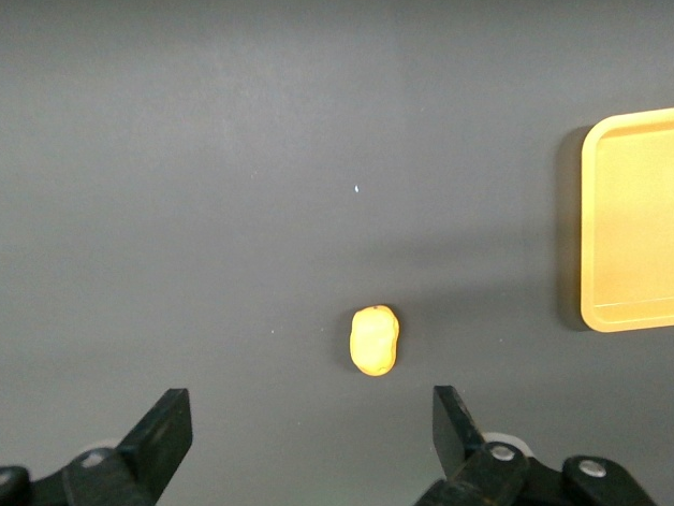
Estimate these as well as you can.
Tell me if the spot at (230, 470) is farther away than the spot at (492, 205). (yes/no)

Yes

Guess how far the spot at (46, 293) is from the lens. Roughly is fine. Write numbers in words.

Fifty-four centimetres

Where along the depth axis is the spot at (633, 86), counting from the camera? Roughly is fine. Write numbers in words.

Forty-seven centimetres

